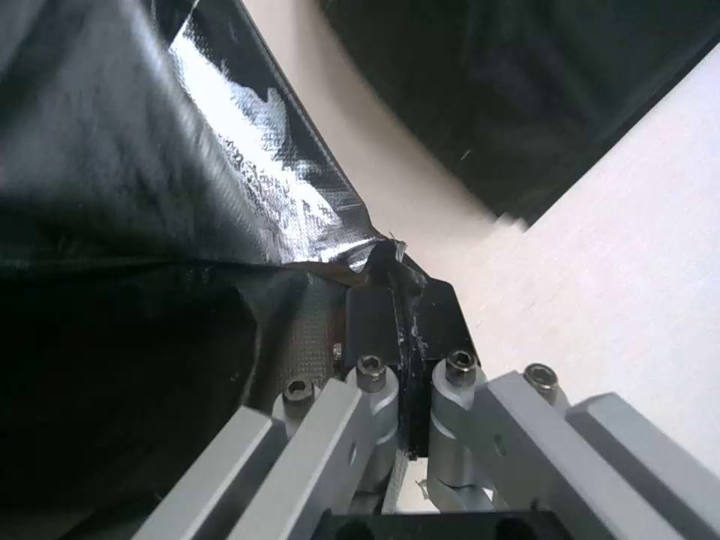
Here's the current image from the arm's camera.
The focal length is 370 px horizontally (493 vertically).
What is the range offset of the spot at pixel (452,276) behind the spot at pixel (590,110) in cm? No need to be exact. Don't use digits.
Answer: Twelve centimetres.
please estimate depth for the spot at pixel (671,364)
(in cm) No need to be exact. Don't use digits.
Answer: Thirty centimetres.
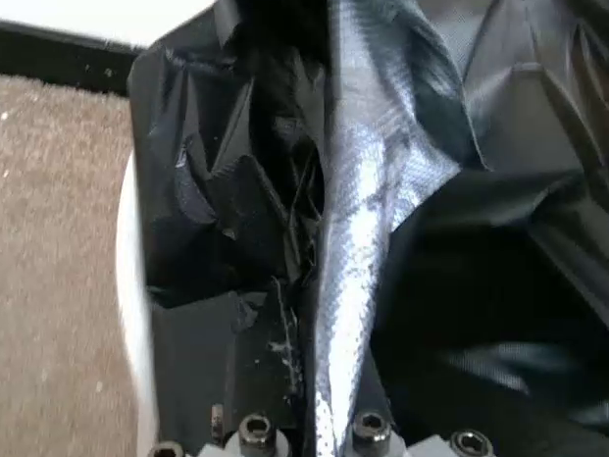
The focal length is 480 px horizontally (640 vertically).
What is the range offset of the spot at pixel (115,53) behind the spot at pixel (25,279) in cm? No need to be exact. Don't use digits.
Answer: Eleven centimetres.
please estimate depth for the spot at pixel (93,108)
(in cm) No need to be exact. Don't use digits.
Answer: Fifty-five centimetres.
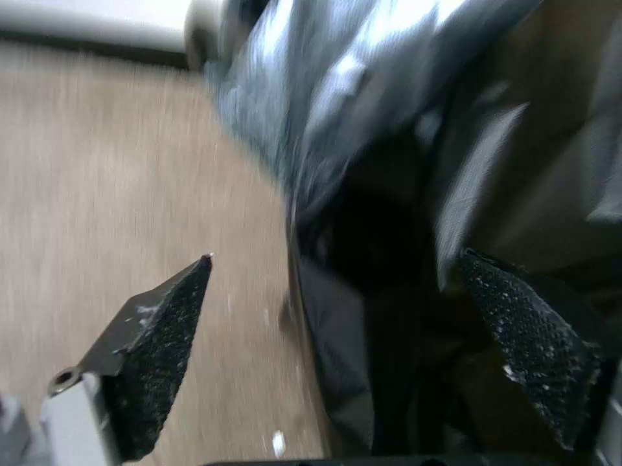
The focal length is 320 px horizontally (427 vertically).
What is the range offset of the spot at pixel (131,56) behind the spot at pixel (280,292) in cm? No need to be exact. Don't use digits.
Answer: Ten centimetres.
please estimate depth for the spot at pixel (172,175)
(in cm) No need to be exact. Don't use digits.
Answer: Forty-five centimetres.
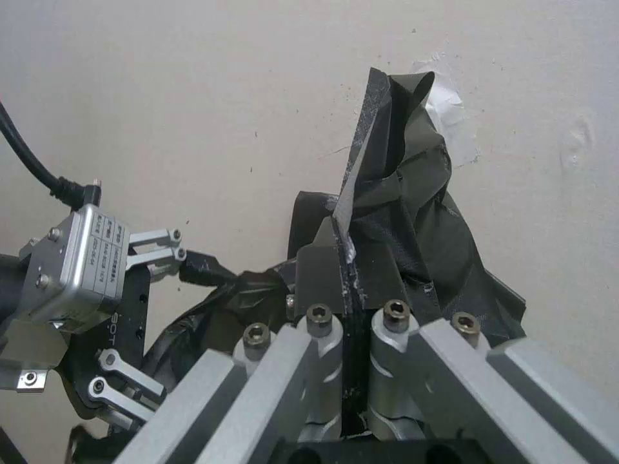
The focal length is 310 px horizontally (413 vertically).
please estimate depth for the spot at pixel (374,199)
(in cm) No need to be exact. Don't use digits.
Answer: Fourteen centimetres.
